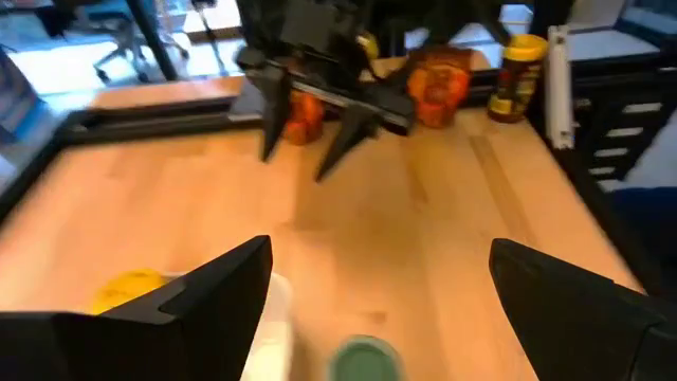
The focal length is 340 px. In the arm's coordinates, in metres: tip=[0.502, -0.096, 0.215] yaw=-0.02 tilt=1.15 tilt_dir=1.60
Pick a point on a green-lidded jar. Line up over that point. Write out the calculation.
Green-lidded jar: at (365, 358)
Going straight down, the gripper lands at: (380, 364)
Offset right in the image ≈ -0.008 m
Offset up in the image ≈ 0.004 m
Image right, in the arm's axes = (cos(yaw), sin(yaw)) = (cos(-0.02), sin(-0.02)) = (1.000, -0.020)
Image up, in the arm's axes = (-sin(yaw), cos(yaw)) = (0.020, 1.000)
Move = offset right × image right + offset up × image up = -0.008 × (1.000, -0.020) + 0.004 × (0.020, 1.000) = (-0.008, 0.004) m
Goal = tip + move = (0.502, -0.096) + (-0.008, 0.004) = (0.494, -0.092) m
Distance to move = √((-0.008)² + 0.004²) = 0.009 m
Already lined up (within 0.02 m)? 0.009 < 0.02, so yes
